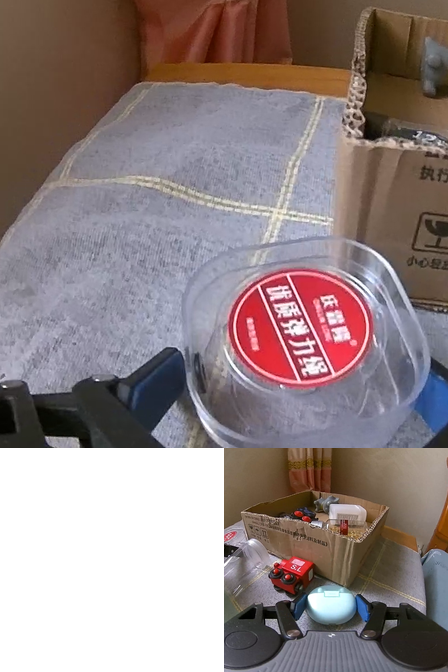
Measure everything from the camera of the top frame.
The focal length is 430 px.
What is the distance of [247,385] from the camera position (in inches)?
4.48

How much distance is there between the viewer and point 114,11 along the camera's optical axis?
0.59 meters

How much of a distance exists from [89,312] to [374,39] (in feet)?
0.97

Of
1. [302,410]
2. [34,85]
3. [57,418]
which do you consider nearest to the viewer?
[57,418]

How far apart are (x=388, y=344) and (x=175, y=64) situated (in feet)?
1.20

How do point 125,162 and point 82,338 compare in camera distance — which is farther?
point 125,162

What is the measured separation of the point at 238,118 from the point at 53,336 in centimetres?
19.5

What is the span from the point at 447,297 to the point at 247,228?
102mm

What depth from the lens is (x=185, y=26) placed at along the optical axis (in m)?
0.60

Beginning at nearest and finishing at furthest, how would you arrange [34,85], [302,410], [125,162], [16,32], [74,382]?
[302,410] → [74,382] → [125,162] → [16,32] → [34,85]

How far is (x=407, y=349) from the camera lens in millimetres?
115

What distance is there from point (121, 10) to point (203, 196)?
1.694 ft

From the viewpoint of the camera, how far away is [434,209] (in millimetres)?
134

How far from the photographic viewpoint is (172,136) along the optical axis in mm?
283

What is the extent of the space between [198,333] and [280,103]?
8.83 inches

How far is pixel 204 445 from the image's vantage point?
0.14m

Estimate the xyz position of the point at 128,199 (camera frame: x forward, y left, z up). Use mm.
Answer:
(235, 54, 14)

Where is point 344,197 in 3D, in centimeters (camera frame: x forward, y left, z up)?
(14.4, -4.1, 1.0)

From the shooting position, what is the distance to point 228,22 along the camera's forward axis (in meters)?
0.57

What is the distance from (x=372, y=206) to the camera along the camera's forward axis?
5.54 inches

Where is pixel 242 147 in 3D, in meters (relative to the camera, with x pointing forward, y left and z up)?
(0.267, -0.011, 0.049)

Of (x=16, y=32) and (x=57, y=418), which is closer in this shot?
(x=57, y=418)

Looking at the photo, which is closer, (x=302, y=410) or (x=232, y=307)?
(x=302, y=410)
